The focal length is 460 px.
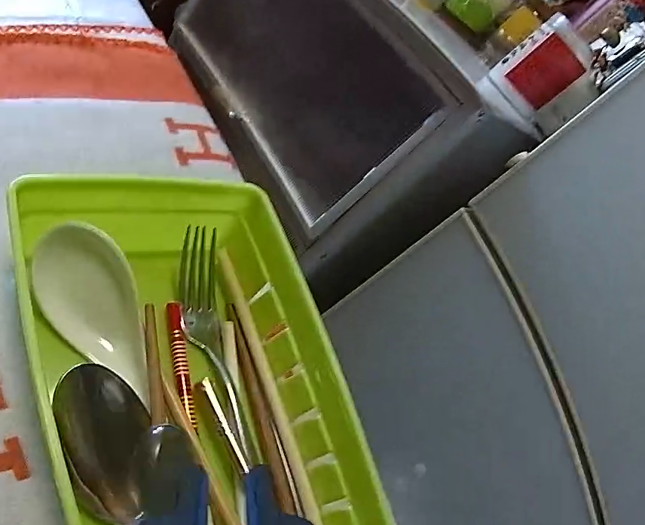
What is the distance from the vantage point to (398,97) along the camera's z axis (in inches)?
22.35

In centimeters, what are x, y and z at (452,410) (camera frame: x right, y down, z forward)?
(17.5, 18.2, 56.7)

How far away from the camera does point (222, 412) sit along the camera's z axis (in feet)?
0.604

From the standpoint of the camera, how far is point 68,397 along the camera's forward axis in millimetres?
130

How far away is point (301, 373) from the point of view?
197 mm

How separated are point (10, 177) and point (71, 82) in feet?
0.324

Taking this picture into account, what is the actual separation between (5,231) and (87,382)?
0.306 ft

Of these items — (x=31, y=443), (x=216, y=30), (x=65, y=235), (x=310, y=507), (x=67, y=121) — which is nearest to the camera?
(x=31, y=443)

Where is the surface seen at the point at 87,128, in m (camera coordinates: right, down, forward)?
(-0.131, -0.085, 0.240)

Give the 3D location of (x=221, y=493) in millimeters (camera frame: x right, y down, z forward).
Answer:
(-38, 92, 166)

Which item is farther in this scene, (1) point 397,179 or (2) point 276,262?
(1) point 397,179

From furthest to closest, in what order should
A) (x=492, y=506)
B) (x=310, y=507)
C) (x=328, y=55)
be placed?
(x=328, y=55) → (x=492, y=506) → (x=310, y=507)

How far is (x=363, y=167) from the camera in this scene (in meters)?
0.616

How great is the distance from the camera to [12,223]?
5.23 inches

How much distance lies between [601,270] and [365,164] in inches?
12.77

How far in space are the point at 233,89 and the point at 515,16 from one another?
50.1cm

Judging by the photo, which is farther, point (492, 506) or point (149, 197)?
point (492, 506)

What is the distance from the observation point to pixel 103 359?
0.539ft

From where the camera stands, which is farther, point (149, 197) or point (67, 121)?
point (67, 121)

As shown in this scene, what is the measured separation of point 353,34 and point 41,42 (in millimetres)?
435

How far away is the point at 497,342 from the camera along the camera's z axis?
525mm

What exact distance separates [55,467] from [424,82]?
555 millimetres

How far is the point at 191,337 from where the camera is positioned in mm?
199
